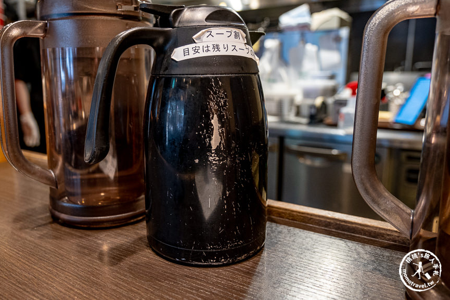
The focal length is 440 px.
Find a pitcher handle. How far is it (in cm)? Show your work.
Location: (372, 104)
Edges: (372, 208), (391, 0)
Apparent span = sqrt((391 - 372)**2 + (208 - 0)**2) = 209 px
Real span ~ 16.5 cm
Depth = focal length * real span / apparent span = 440 * 16.5 / 209 = 34.7 cm
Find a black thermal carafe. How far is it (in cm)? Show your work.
Location: (195, 134)
Edges: (178, 8), (214, 263)
Apparent span = sqrt((214 - 178)**2 + (263 - 8)**2) = 258 px
Real span ~ 22.6 cm
Depth = focal length * real span / apparent span = 440 * 22.6 / 258 = 38.5 cm
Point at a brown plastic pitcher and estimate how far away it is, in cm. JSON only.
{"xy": [71, 99], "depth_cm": 45.7}
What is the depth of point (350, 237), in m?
0.445
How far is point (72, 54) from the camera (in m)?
0.449
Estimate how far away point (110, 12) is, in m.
0.440
